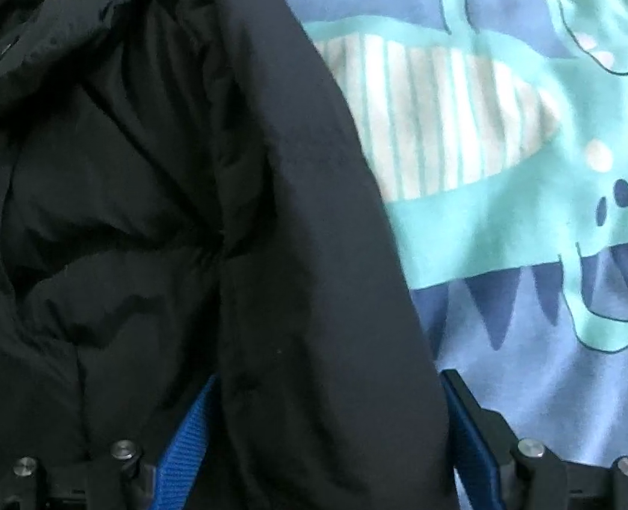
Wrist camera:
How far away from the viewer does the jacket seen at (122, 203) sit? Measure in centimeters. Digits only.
12
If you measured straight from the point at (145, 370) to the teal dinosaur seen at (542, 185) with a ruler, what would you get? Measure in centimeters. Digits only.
15
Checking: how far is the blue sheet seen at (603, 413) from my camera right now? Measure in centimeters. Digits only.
10
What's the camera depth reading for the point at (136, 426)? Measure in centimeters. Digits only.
10
